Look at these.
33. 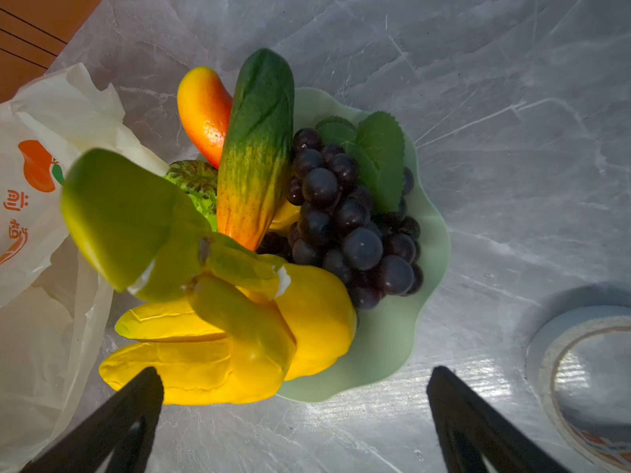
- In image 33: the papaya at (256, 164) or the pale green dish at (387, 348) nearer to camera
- The papaya is the nearer one.
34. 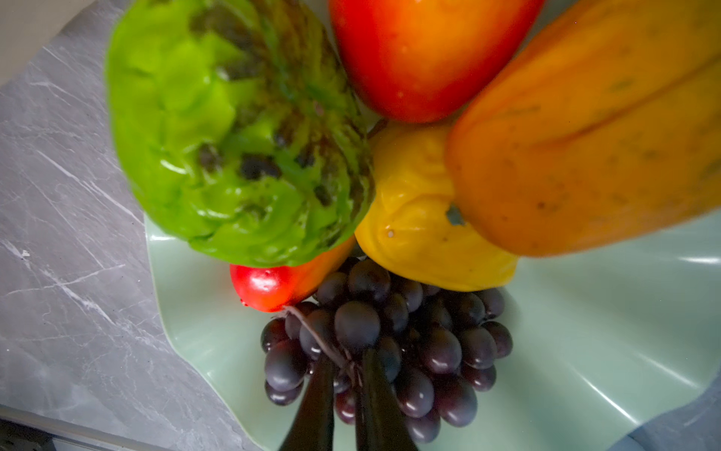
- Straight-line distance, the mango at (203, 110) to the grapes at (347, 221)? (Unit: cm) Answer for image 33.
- I'd say 13.2 cm.
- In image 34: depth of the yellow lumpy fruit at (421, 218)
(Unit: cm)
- The yellow lumpy fruit at (421, 218) sits about 8.6 cm away.
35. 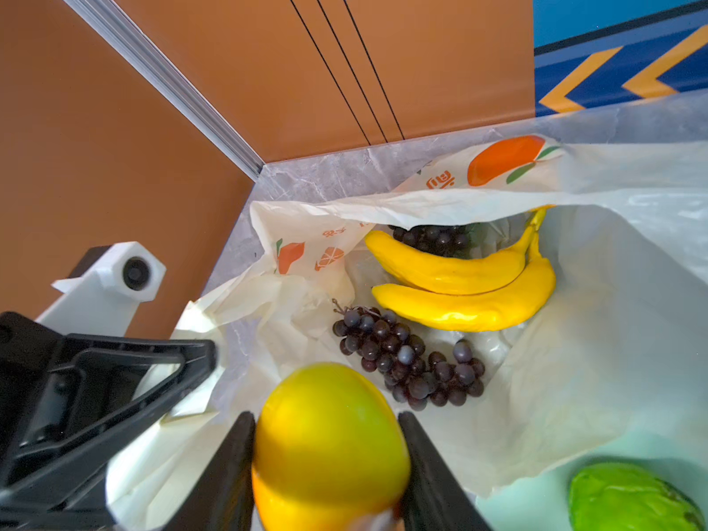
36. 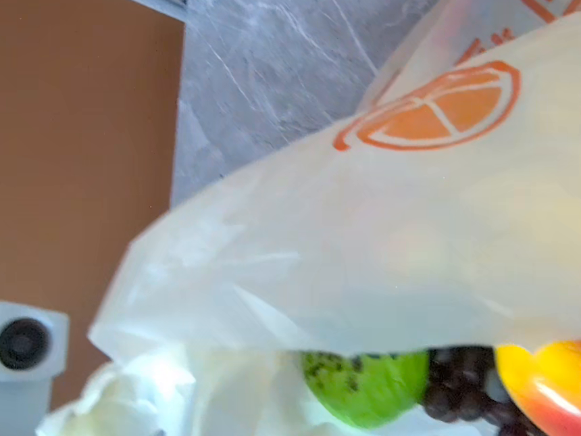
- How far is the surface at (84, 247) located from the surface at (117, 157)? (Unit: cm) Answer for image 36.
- Best guess: 11.7 cm.
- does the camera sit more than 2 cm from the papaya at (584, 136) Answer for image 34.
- Yes.
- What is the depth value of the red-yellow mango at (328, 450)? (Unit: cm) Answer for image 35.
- About 6.9 cm from the camera.
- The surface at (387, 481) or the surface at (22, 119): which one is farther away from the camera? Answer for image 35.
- The more distant is the surface at (22, 119).
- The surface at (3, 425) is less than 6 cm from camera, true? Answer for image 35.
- No.
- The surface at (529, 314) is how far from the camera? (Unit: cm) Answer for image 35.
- It's 29.4 cm away.
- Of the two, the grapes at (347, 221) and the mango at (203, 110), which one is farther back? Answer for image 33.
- That would be the mango.
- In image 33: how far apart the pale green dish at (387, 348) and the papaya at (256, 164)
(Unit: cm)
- That's roughly 14.3 cm.
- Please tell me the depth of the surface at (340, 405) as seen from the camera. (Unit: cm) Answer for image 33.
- I'd estimate 26.2 cm.
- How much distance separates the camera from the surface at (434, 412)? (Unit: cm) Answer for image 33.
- 9.8 cm from the camera.
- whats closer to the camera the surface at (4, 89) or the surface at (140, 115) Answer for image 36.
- Going with the surface at (4, 89).
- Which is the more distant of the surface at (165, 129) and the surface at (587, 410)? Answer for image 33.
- The surface at (165, 129) is deeper.
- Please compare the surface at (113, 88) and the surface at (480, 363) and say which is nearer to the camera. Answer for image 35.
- The closer one is the surface at (480, 363).
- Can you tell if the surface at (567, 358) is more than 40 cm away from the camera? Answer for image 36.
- No.
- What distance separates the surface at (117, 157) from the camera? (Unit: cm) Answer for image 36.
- Somewhere near 64.4 cm.
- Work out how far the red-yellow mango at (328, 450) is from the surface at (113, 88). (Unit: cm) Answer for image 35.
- I get 71.5 cm.
